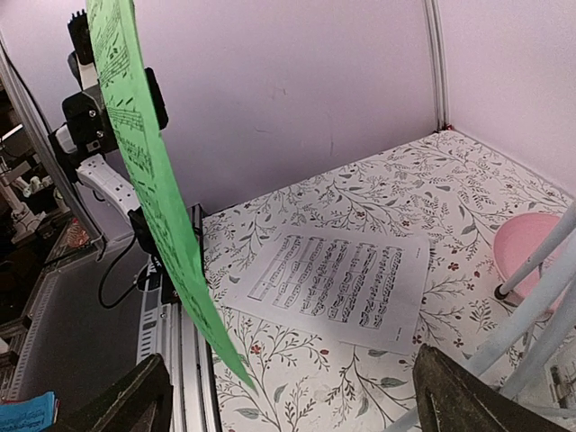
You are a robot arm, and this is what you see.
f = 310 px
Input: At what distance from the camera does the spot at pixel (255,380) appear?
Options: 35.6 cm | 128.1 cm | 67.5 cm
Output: 35.6 cm
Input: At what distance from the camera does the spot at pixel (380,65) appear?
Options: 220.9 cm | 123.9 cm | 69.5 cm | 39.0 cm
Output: 69.5 cm
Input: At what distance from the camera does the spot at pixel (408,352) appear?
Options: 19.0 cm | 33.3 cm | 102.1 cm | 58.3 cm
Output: 33.3 cm
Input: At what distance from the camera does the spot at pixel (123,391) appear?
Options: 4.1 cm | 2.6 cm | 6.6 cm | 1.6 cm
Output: 6.6 cm
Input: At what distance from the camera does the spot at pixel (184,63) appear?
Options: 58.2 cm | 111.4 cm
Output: 58.2 cm
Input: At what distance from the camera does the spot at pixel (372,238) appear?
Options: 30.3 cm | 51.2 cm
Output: 51.2 cm
